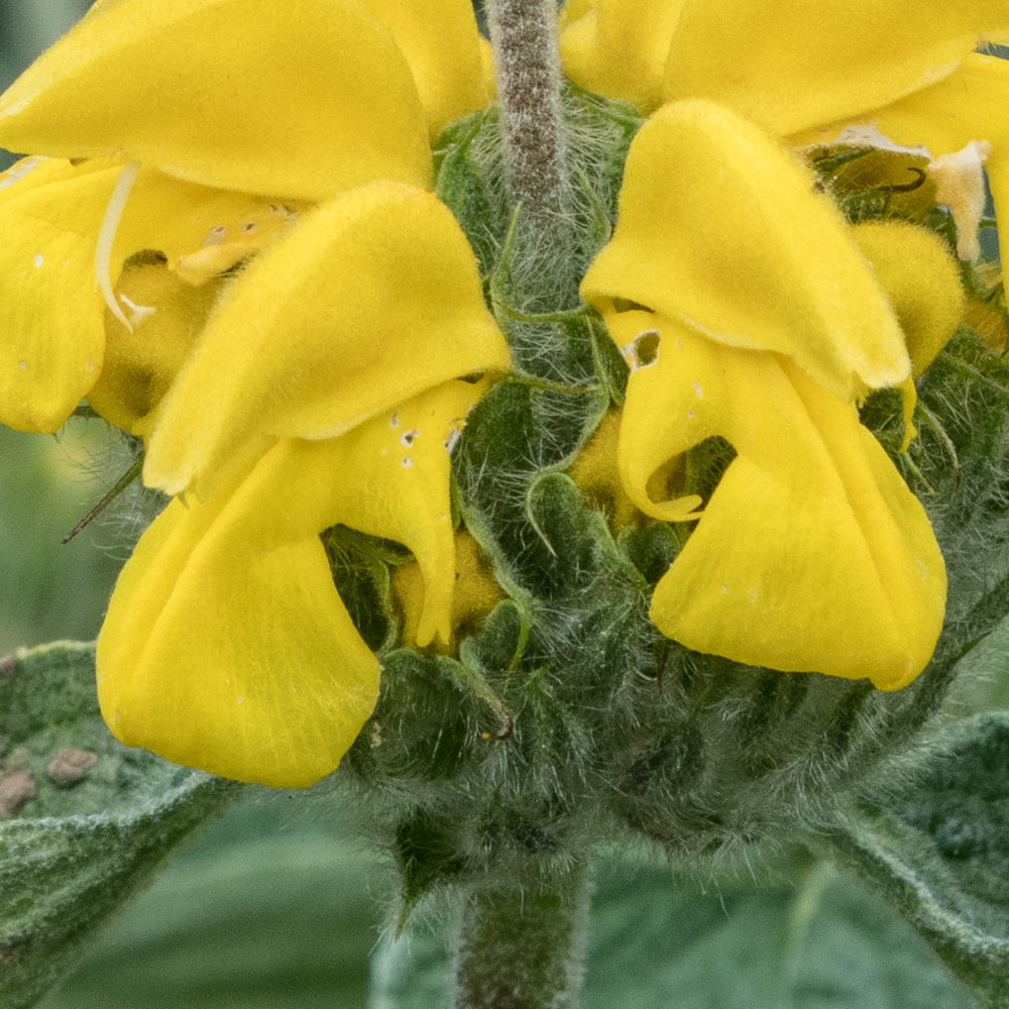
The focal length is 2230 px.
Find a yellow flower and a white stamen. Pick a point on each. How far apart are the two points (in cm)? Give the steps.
Yellow flower: pixel (779, 395), depth ~ 10.2 cm
White stamen: pixel (111, 236), depth ~ 10.8 cm
Gap in the image plane ~ 3.3 cm
Depth gap = 10.8 - 10.2 = 0.6 cm
Total distance = sqrt(gap in the image plane**2 + depth gap**2) = sqrt(3.3**2 + 0.6**2) = 3.4 cm
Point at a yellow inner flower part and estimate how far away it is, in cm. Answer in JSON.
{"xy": [273, 598], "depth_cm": 10.3}
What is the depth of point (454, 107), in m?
0.122
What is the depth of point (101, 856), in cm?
13.3
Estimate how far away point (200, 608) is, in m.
0.103
